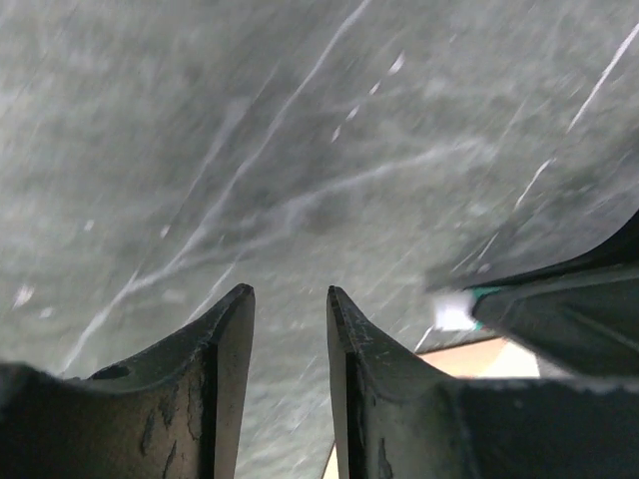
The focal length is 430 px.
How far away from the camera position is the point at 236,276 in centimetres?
16.7

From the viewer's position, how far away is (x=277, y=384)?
21.5cm

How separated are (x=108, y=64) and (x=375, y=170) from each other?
0.096 m

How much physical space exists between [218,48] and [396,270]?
12.5 centimetres

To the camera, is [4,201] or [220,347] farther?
[4,201]

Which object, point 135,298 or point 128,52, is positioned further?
point 135,298

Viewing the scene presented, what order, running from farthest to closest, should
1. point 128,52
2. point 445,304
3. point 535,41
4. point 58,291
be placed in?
point 445,304
point 535,41
point 58,291
point 128,52

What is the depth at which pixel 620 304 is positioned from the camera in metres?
0.184

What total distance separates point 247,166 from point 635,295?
0.169 meters

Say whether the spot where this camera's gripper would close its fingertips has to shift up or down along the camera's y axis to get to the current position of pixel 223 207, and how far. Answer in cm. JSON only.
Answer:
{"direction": "up", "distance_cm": 3.0}

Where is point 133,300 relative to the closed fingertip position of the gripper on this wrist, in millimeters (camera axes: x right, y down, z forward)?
(-57, 4, 5)

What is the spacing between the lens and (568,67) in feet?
0.579

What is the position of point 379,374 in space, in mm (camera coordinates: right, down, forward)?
(10, 23, 74)

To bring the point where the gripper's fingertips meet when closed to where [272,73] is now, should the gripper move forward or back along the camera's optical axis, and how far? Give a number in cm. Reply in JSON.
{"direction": "back", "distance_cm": 1.9}

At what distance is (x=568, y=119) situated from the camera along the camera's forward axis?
0.193m

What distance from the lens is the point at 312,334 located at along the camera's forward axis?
0.670 ft

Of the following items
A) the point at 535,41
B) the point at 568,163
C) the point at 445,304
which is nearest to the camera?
the point at 535,41

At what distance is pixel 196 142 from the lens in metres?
0.132

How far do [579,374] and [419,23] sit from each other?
157mm

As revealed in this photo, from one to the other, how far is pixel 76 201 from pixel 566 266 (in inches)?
8.47

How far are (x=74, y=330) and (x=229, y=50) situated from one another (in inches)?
4.34

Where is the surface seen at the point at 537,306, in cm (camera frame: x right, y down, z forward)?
(9.4, 2.9, 18.8)

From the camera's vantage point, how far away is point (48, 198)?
0.123 metres

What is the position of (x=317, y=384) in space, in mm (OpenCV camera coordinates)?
(-1, 77, 228)

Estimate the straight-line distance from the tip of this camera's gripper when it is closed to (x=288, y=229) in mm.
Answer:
27

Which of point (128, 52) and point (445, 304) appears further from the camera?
point (445, 304)

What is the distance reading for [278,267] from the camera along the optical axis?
17.2 cm
